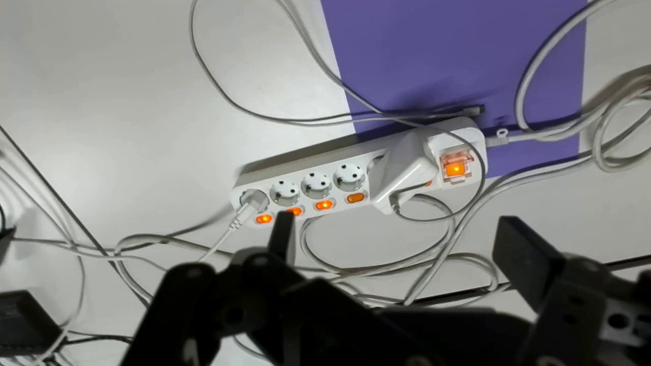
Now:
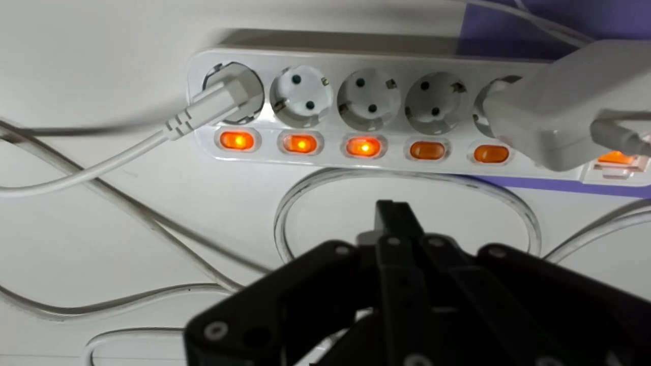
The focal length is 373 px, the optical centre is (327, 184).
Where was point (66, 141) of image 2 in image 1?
[186, 235]
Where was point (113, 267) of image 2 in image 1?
hidden
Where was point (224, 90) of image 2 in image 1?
[249, 205]
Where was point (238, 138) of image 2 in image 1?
[264, 217]
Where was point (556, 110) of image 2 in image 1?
[377, 192]
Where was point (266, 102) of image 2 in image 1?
[270, 200]
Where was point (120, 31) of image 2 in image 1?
[194, 181]
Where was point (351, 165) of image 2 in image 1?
[321, 214]
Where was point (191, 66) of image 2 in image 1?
[232, 195]
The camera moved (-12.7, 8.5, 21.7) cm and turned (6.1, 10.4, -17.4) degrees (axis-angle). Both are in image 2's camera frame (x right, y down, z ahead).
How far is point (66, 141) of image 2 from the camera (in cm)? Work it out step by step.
In image 1: (186, 235)
Lens distortion: small
Corrected for the turn = (186, 235) rotated by (-6.1, -10.4, 17.4) degrees = (83, 222)
Disparity in y = 222 - 141 = 81 px
Pixels from centre = 222 - 184 = 38 px
Depth = (focal length × move down - pixels from centre × move ahead) / disparity = (373 × 8.5 - 38 × 21.7) / 81 = (3170.5 - 824.6) / 81 = 2345.9 / 81 = 29.0 cm
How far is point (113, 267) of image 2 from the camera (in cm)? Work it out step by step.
In image 1: hidden, so can't triangulate
Estimated depth ≈ 33.8 cm
